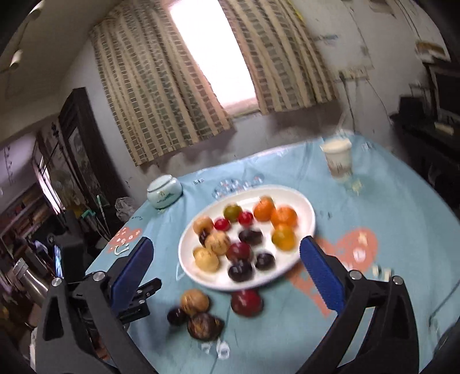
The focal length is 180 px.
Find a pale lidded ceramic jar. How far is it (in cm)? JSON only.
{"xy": [164, 192], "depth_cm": 58.7}
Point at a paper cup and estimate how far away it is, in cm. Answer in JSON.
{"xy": [338, 158], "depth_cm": 31.6}
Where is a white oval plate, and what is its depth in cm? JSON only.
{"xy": [308, 210], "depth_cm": 28.4}
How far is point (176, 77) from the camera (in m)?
0.912
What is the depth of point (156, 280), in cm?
21.3
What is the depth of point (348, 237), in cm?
22.2
